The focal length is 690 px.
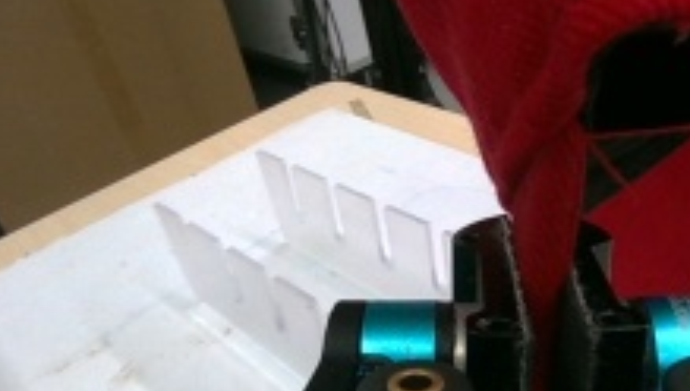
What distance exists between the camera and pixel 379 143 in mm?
532

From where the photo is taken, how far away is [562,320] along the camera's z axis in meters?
0.087

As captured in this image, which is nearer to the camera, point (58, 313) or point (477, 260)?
point (477, 260)

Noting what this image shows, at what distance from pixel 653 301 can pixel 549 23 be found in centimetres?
3.8

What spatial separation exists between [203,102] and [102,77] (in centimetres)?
26.5

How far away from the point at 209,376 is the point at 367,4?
116.2 cm

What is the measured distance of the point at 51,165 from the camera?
1.796 meters

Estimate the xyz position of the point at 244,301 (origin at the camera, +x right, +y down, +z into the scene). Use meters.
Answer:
(-0.048, 0.052, 0.341)

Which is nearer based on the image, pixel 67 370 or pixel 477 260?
pixel 477 260

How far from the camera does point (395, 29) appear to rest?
4.666 feet

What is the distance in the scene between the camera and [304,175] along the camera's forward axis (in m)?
0.372

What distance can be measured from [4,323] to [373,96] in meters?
0.363

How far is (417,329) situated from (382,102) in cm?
57.2

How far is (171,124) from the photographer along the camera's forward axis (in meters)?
1.928

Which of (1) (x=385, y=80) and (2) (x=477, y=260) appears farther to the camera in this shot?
(1) (x=385, y=80)

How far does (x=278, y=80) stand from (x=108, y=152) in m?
0.755

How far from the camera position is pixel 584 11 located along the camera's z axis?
6.6 cm

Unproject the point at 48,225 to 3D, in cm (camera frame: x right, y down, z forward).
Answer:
(-22.5, 2.5, 56.8)

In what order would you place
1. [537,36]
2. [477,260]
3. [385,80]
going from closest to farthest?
[537,36] < [477,260] < [385,80]

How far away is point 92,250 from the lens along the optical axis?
488 mm

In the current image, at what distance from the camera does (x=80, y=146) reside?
1819 mm

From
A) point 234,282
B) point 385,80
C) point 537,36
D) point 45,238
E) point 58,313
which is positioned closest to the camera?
point 537,36

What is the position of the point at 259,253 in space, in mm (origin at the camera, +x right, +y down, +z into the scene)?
(-51, 37, 437)
